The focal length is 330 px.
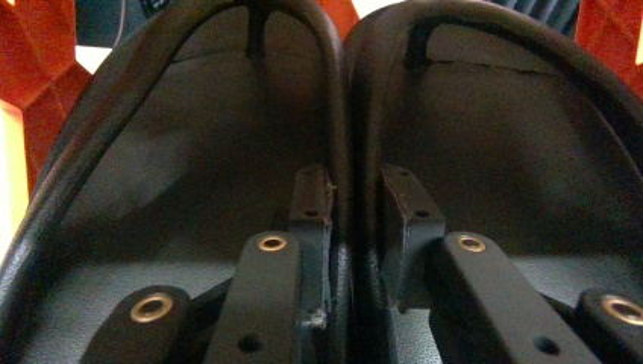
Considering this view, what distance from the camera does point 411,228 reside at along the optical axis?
76mm

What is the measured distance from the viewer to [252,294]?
0.190 feet

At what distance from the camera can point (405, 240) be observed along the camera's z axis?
3.02 inches

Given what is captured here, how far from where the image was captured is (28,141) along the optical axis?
0.114m

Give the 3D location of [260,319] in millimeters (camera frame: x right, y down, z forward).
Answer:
(-10, 22, 53)

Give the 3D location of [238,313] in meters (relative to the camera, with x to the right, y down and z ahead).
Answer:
(-0.014, 0.022, 0.054)

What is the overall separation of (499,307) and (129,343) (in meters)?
0.060

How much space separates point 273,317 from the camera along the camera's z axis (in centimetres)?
5.3

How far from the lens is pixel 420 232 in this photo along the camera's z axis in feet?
0.249

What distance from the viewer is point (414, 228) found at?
0.248ft

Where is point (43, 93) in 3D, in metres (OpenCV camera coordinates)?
(-0.102, -0.033, 0.120)

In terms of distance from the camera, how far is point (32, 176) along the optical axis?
110 millimetres

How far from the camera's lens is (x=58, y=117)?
0.115 m
